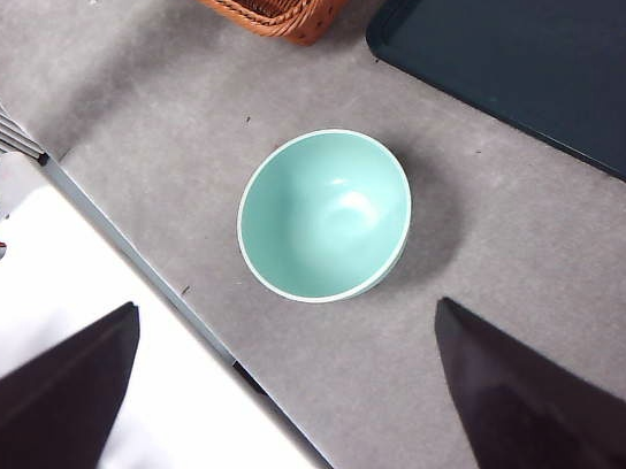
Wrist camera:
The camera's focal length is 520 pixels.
The teal bowl at pixel (326, 205) is fixed in place; which horizontal direction should the dark tray at pixel (520, 14) be shifted to reach it?
[A] left
[B] right
A
Relative to the photo, should the teal bowl at pixel (326, 205) be pushed down or up so it arrives at the dark tray at pixel (520, 14)?
[A] down
[B] up
B
